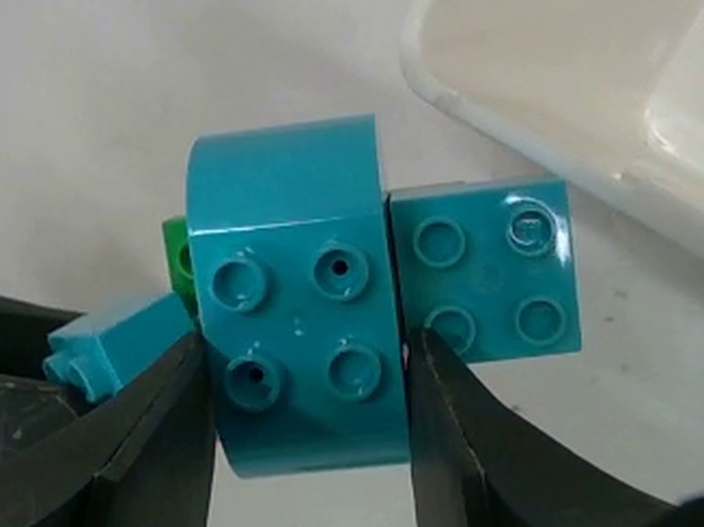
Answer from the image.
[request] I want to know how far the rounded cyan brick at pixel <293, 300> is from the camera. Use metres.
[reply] ~0.134 m
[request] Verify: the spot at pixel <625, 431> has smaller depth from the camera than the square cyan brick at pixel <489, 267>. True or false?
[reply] false
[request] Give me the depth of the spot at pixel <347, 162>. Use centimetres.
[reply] ~13.7 cm
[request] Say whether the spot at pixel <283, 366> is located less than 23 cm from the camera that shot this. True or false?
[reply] true
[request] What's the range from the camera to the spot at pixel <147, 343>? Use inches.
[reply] ~6.6 in
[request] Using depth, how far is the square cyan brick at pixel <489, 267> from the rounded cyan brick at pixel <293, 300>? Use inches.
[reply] ~1.4 in
